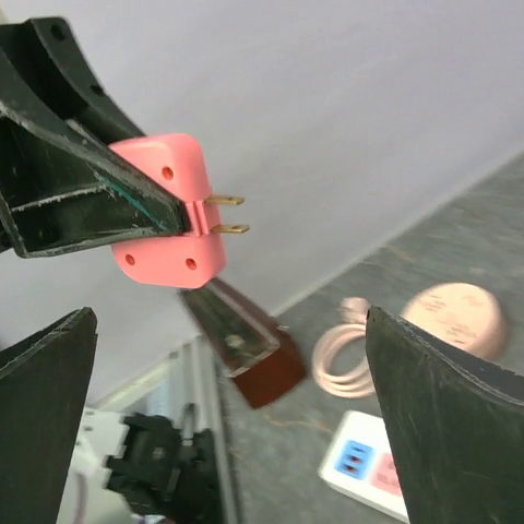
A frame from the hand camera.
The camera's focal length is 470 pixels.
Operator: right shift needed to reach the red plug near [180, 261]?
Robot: No.
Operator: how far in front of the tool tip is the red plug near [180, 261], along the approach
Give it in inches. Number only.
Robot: 1.7
